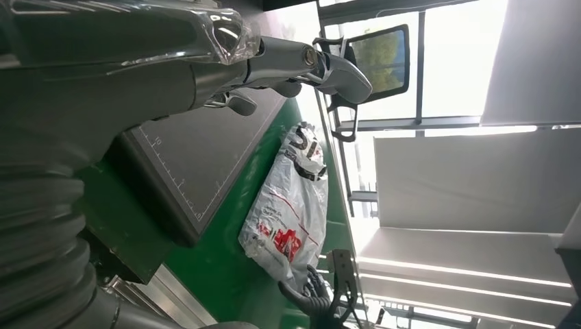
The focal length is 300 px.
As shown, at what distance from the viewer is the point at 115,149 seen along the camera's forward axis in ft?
0.86

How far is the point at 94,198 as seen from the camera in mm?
268

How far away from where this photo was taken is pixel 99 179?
0.27m

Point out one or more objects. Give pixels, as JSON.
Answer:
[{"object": "package", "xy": [288, 205]}]
